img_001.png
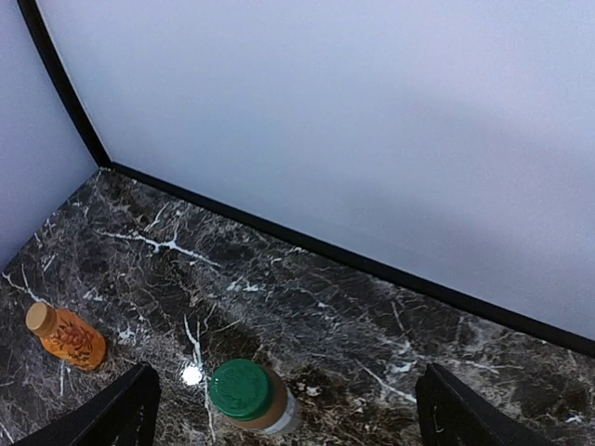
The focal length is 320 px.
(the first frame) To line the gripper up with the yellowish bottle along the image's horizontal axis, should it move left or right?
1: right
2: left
2

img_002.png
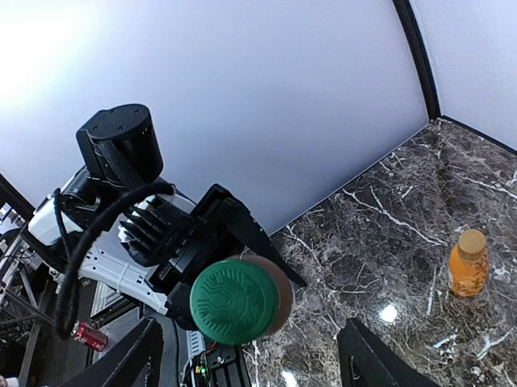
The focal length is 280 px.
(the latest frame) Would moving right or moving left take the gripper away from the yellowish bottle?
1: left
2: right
1

